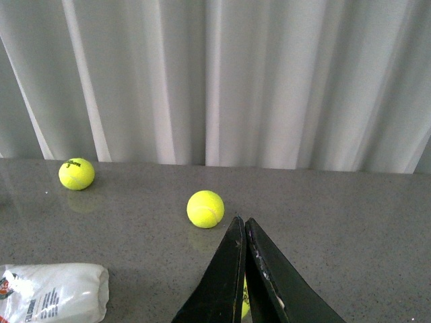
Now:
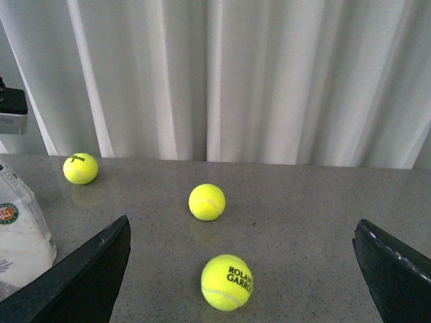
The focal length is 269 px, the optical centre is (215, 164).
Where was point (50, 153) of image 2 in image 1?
[46, 157]
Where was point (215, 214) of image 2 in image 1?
[213, 221]
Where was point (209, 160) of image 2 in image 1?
[207, 164]
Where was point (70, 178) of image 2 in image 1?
[66, 184]
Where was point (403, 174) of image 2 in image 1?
[404, 179]
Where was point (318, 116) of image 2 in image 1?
[319, 120]
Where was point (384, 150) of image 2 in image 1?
[385, 154]
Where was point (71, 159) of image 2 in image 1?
[66, 165]
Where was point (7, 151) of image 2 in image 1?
[1, 155]
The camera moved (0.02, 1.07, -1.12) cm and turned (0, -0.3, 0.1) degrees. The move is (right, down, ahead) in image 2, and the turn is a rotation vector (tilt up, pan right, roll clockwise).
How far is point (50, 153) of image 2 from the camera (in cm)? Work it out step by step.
In image 1: (46, 157)
Lens distortion: small
Corrected for the turn = (46, 157) rotated by (0, 0.3, -0.1) degrees = (48, 157)
Shift in y = 157 - 153 = 4 px, too small to triangulate
Depth by eye ≈ 71.0 cm
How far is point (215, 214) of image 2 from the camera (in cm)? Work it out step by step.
In image 1: (213, 221)
Lens distortion: small
Corrected for the turn = (213, 221) rotated by (0, 0.3, -0.1) degrees = (215, 221)
Shift in y = 221 - 214 = 7 px, too small to triangulate
Depth by eye ≈ 48.3 cm
